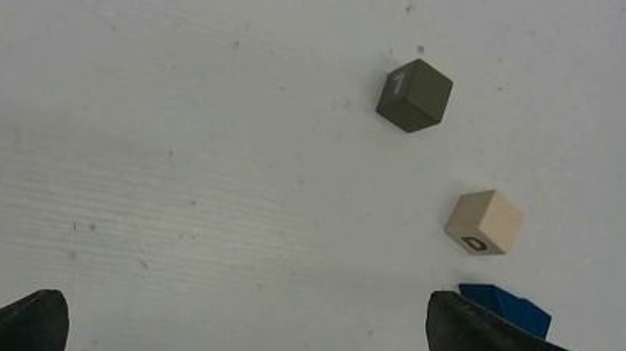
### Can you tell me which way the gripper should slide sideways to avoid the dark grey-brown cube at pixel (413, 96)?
Left

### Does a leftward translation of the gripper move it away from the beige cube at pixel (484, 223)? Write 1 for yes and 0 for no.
1

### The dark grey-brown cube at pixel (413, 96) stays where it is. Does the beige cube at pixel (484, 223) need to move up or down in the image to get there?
Up

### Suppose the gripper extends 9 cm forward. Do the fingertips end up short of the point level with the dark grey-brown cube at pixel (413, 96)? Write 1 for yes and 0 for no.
1

